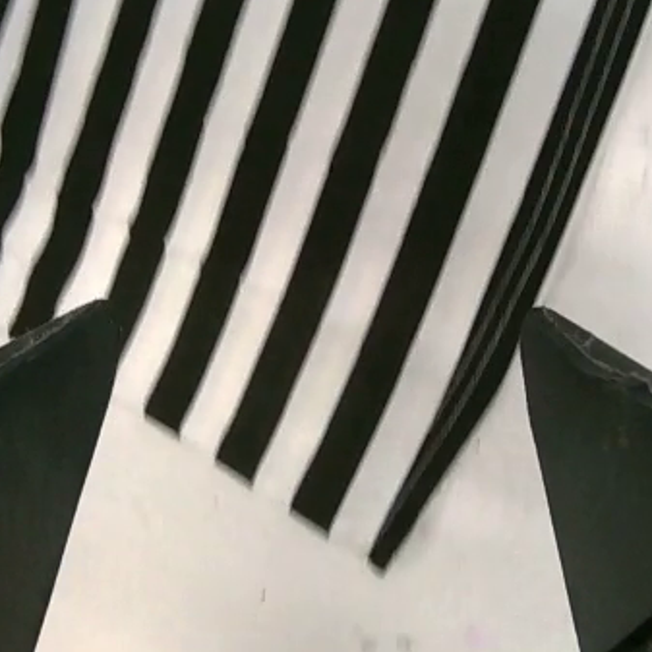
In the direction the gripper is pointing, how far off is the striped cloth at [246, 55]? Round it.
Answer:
0.18m
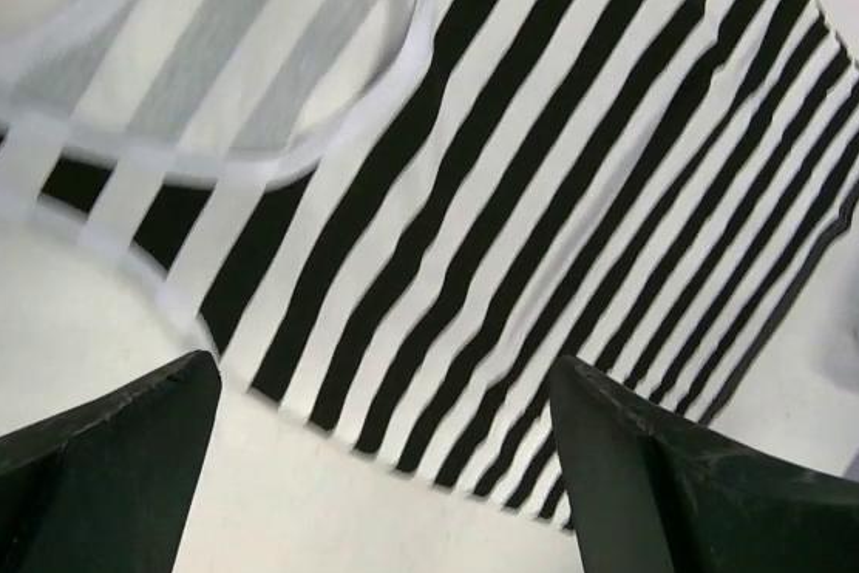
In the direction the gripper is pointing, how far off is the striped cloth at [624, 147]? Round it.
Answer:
0.22m
